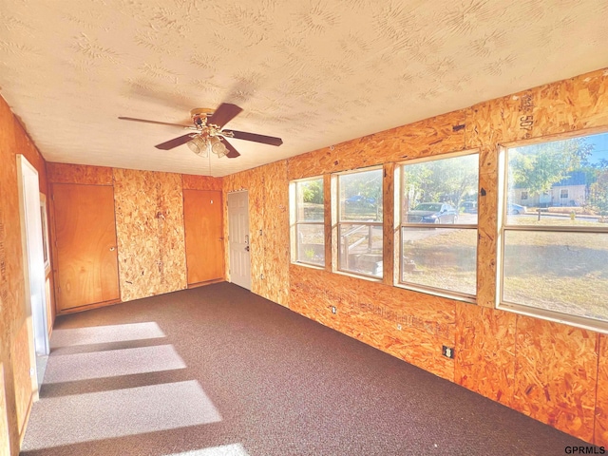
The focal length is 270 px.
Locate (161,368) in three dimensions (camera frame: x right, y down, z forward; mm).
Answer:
(-1523, 1492, 2848)

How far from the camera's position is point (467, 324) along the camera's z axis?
7.89ft

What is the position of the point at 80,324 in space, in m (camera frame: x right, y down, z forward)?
(-3.39, 1.46, 4.05)

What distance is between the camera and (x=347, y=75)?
69.5 inches

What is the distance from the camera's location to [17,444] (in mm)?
1783

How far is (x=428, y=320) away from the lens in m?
2.67

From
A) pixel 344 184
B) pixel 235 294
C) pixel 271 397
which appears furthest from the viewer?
pixel 235 294

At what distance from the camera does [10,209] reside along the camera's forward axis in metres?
2.05

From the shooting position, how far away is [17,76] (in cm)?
168

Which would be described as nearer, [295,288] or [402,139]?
[402,139]

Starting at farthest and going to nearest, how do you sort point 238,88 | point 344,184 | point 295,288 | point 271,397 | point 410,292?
point 295,288, point 344,184, point 410,292, point 271,397, point 238,88

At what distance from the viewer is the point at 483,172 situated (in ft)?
7.47

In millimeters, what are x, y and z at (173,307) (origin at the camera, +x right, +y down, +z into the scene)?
(-2303, 1399, 4715)

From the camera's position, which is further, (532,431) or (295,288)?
(295,288)

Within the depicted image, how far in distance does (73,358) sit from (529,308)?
181 inches

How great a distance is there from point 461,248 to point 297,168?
2.54m

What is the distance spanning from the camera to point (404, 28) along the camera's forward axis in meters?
1.32

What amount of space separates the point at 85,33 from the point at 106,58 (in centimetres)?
23

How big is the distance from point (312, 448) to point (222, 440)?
637 millimetres

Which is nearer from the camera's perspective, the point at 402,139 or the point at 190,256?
the point at 402,139

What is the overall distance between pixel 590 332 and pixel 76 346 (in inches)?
201

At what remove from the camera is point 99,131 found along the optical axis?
111 inches

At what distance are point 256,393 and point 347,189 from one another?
2541 mm
